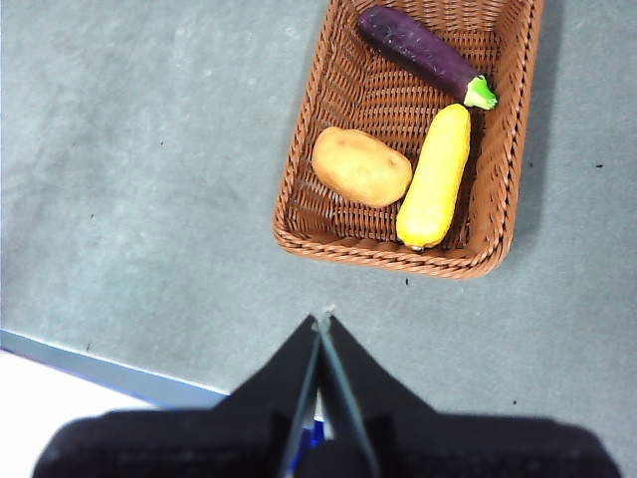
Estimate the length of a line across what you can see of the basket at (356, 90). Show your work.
Physical size ≈ 19.4 cm
Edge pixels: (299, 113), (523, 142)
Size in the image = √((523 - 299)² + (142 - 113)²) = 226 px
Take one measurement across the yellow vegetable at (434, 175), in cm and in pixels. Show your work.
Physical size ≈ 3.7 cm
Edge pixels: (416, 169), (459, 184)
Size in the image = √((459 - 416)² + (184 - 169)²) = 46 px
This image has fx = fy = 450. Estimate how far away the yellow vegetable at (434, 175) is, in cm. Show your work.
Distance = focal length × physical size / size in the image = 450 × 3.7 / 46 = 36.2 cm
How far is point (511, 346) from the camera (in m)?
0.357
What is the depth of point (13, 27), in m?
0.741
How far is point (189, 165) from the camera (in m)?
0.520
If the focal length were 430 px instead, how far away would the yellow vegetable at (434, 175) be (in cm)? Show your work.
Distance = focal length × physical size / size in the image = 430 × 3.7 / 46 = 34.6 cm
